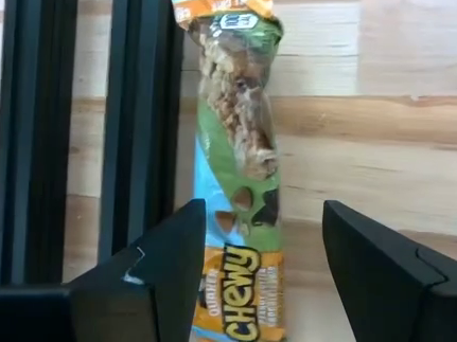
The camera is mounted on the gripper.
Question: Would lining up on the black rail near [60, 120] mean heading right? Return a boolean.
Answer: False

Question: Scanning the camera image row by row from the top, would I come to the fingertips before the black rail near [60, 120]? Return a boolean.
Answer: False.

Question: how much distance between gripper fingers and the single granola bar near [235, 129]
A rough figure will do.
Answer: The gap is 3 cm.

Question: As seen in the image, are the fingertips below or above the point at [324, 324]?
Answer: The fingertips appear above the point at [324, 324] in the image.

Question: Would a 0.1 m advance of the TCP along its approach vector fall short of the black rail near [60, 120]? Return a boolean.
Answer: False

